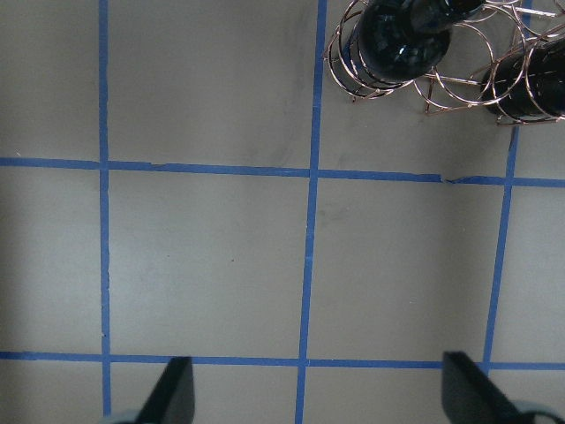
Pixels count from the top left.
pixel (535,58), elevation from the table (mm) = 106
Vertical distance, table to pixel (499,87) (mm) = 57
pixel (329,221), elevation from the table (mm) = 0
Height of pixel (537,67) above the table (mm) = 111
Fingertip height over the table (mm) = 332
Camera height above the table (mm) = 481
